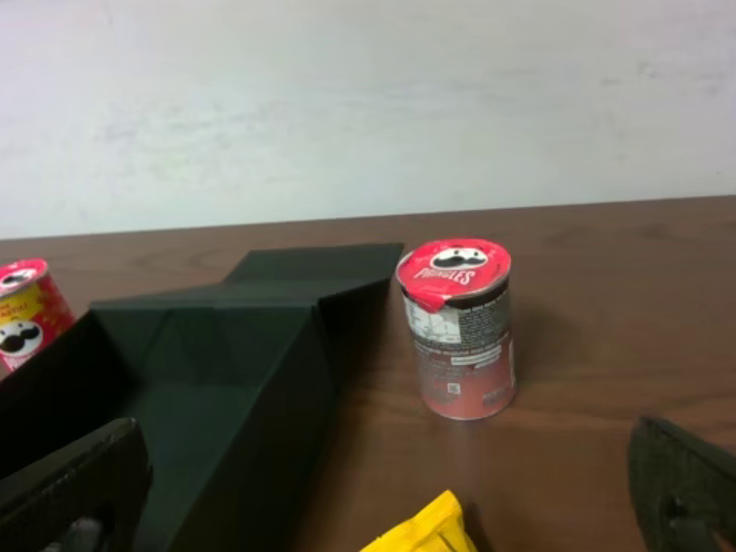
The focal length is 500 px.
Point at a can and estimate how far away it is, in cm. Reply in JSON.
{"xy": [451, 275], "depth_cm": 29.4}
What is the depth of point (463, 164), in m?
0.607
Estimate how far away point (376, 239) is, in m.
0.581
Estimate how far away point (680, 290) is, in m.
0.401
